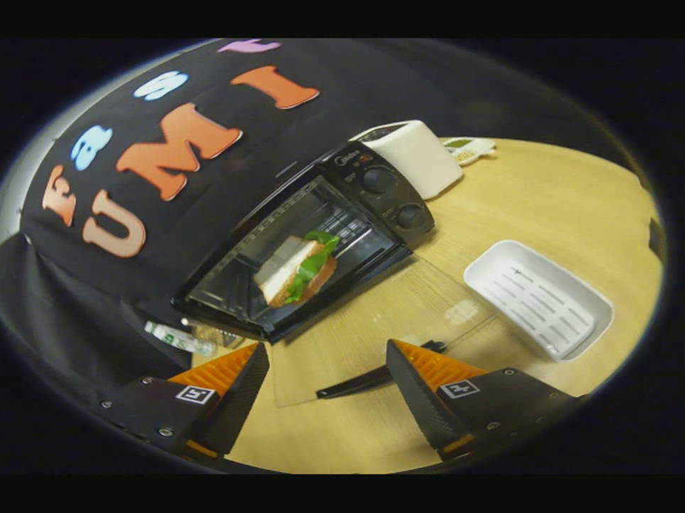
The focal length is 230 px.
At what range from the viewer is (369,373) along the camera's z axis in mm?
209

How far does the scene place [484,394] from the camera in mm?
63

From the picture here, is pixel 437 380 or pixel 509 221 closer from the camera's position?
pixel 437 380

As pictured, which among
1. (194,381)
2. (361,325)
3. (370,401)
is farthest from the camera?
(361,325)

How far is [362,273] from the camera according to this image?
0.313 m

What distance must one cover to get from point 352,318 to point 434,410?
0.793ft

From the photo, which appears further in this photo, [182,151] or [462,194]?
[182,151]

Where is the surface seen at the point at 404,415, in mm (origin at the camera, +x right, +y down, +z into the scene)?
(64, 174, 168)

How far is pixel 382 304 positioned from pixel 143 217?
0.841 meters

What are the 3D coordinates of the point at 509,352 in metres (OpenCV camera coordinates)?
(0.156, 0.097, 0.155)

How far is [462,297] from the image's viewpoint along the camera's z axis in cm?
22.7

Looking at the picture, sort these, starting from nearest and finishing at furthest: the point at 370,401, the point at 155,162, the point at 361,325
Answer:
1. the point at 370,401
2. the point at 361,325
3. the point at 155,162

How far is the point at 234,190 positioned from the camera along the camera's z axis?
26.35 inches

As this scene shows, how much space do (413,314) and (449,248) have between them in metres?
0.111

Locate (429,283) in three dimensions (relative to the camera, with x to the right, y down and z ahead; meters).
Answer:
(0.105, 0.036, 0.267)

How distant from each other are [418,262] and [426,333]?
11.3 centimetres

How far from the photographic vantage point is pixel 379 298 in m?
0.300

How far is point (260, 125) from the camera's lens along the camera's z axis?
568 millimetres

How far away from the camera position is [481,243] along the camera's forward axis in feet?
0.832

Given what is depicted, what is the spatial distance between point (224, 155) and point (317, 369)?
70.0 centimetres

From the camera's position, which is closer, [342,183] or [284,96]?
[342,183]

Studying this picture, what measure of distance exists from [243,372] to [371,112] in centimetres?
82.5

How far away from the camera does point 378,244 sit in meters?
0.323
